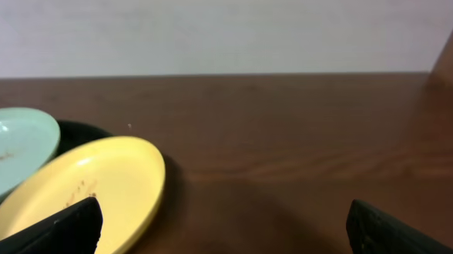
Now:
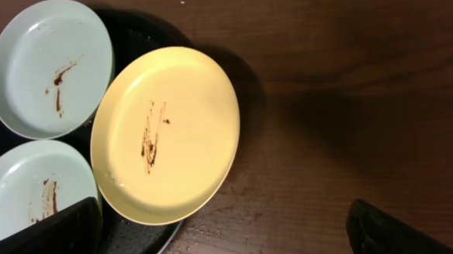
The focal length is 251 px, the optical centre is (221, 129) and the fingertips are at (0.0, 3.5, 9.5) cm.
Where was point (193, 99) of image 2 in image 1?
[125, 177]
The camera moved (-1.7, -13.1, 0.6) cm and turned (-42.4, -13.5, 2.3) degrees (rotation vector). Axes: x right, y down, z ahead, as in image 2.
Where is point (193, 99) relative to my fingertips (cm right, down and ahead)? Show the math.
In image 1: (125, 177)
Lens distortion: small
With the camera's turn undone = (125, 177) rotated by (42.4, 13.5, -2.3) degrees = (180, -20)
Disparity in y = -20 - 99 = -119 px
Pixels from centre = -20 - 129 = -149 px
Depth = (focal length * move down - pixels from centre * move ahead) / disparity = (251 * (-13.1) - (-149) * 0.6) / (-119) = (-3288.1 - (-89.4)) / (-119) = -3198.7 / (-119) = 26.9 cm
Right of the camera = (x - centre x) * depth / focal length = (193 - 221) * 26.9 / 251 = -3.0 cm
Down from the camera = (y - centre y) * depth / focal length = (99 - 129) * 26.9 / 251 = -3.2 cm
Offset = (right, down, depth) - fingertips = (-3.0, -3.2, 26.9) - (0.0, 3.5, 9.5) = (-3.0, -6.7, 17.4) cm
Is that point where the fingertips would close? no
